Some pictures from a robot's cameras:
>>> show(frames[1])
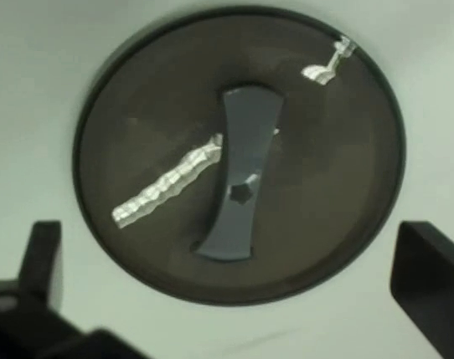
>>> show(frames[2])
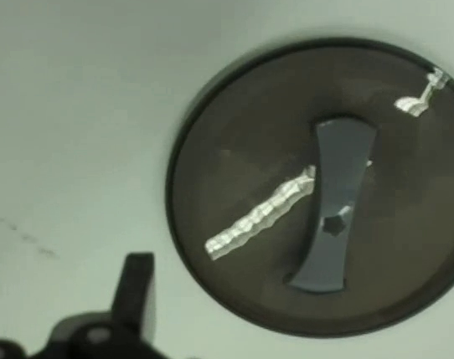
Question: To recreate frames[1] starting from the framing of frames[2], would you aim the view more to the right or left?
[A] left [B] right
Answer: B

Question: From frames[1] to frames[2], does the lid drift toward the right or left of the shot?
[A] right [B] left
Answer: A

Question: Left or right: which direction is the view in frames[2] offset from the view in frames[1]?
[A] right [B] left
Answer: B

